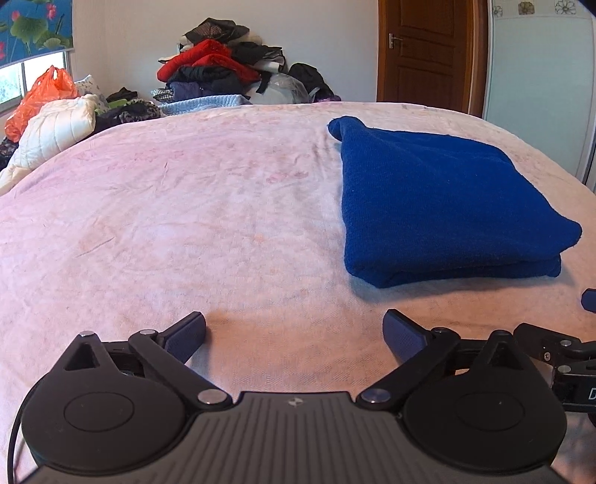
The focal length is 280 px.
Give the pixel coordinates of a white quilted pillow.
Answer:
(51,134)

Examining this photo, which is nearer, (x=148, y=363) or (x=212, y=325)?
(x=148, y=363)

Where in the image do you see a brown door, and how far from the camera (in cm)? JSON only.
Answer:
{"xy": [425, 48], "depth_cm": 171.5}

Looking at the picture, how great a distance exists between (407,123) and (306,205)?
41.2cm

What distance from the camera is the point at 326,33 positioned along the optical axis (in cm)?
179.6

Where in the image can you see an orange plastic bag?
[40,97]

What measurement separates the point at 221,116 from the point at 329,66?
188.0 cm

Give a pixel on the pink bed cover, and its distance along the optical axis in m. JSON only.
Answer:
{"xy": [186, 208], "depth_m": 0.252}

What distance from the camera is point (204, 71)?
141.4cm

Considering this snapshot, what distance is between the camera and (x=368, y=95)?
2101 millimetres

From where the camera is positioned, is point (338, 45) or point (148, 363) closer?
point (148, 363)

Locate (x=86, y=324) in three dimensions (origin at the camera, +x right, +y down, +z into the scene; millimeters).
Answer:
(-138, 51, 142)

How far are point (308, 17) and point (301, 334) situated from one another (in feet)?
8.190

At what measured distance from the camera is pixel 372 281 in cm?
16.2

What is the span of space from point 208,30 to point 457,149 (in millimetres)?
1977

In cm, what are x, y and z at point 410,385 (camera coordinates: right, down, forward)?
(3.0, 3.5, 6.1)

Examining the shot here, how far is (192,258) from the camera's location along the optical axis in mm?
192

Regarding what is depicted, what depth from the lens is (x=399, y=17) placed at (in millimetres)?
1578

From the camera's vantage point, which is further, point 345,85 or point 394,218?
point 345,85

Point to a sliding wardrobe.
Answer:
(539,75)

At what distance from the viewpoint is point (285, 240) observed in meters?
0.205

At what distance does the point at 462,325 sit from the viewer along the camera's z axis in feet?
0.444

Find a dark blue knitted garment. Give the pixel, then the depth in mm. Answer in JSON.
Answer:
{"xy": [440, 201], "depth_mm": 182}
